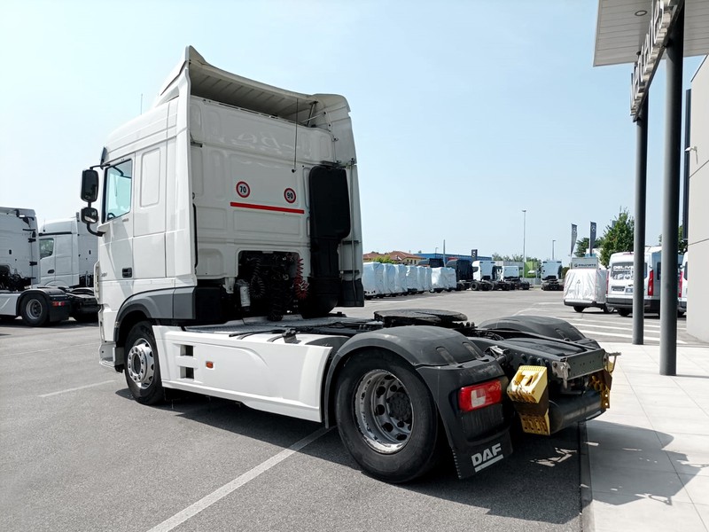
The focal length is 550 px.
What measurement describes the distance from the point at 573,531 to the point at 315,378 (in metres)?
2.06

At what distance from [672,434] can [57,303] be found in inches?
622

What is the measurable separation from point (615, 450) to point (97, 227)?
252 inches

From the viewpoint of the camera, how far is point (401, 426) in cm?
400

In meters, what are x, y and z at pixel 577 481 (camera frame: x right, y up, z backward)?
(1.59, -1.54, -3.90)

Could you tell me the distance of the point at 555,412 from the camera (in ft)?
12.5

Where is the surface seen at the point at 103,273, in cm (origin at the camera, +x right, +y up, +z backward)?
(-320, -10, -695)

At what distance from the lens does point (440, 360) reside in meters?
3.62

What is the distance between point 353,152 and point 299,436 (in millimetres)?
3709

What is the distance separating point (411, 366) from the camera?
3699mm

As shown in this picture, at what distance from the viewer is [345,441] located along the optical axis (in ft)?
13.5

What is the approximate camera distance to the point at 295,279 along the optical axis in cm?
676

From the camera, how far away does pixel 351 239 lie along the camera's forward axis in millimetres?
7188

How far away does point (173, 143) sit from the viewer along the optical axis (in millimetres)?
5863

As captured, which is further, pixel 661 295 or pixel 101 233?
pixel 661 295

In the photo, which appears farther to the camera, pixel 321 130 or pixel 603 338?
pixel 603 338

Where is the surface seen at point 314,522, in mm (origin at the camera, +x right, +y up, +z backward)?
(-241, -1533, -3260)

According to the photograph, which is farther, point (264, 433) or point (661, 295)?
point (661, 295)

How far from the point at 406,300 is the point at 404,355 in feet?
99.3

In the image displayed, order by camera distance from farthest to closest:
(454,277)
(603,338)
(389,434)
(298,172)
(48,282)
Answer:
(454,277)
(48,282)
(603,338)
(298,172)
(389,434)

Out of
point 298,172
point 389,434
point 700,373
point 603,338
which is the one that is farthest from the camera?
point 603,338

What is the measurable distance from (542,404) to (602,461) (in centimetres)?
108

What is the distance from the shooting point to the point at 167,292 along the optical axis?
5.83 m
